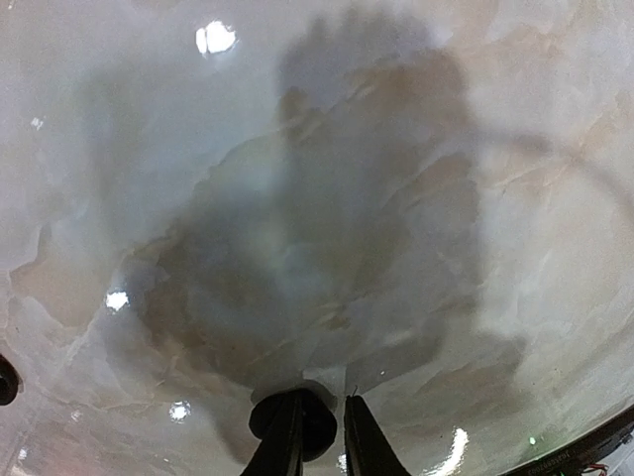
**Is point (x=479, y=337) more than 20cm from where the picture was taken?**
No.

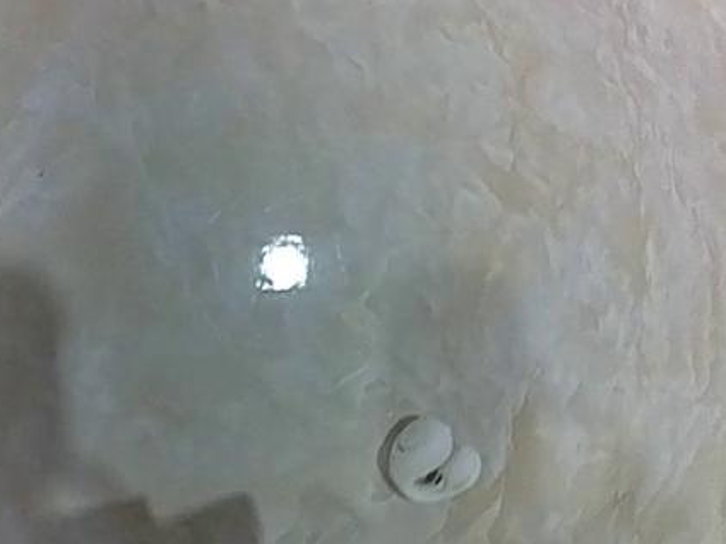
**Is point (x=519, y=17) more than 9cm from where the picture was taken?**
Yes.

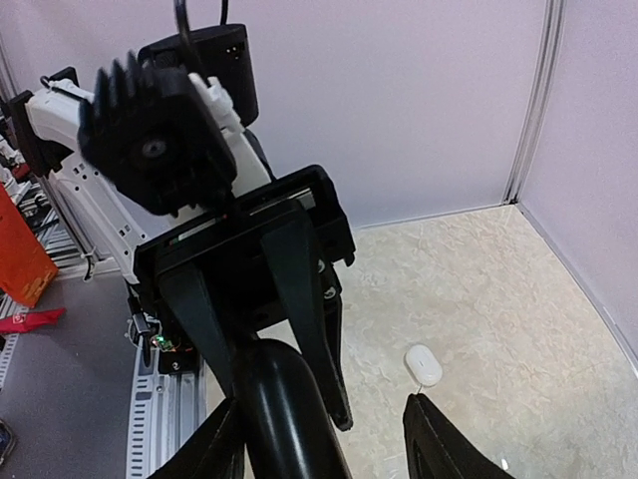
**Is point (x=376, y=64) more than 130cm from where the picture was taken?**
No.

